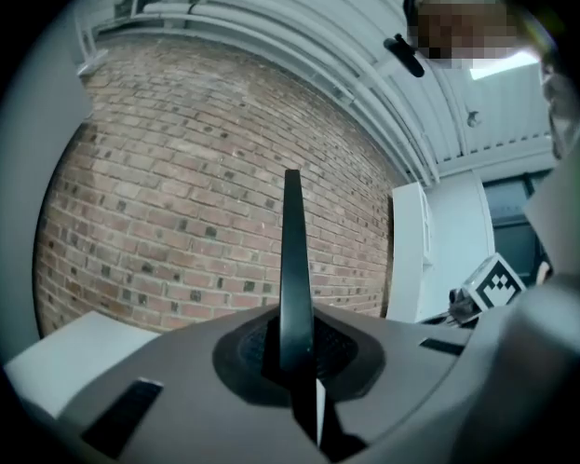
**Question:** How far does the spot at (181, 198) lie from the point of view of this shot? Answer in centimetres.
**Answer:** about 43.1 cm

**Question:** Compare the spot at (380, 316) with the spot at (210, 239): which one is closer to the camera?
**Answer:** the spot at (210, 239)

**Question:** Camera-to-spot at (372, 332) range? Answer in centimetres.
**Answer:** about 5.9 cm

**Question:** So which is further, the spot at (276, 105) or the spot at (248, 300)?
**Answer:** the spot at (276, 105)

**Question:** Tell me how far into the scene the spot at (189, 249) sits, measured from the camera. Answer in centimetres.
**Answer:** about 43.5 cm

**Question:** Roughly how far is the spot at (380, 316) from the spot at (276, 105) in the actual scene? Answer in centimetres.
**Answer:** about 175.6 cm

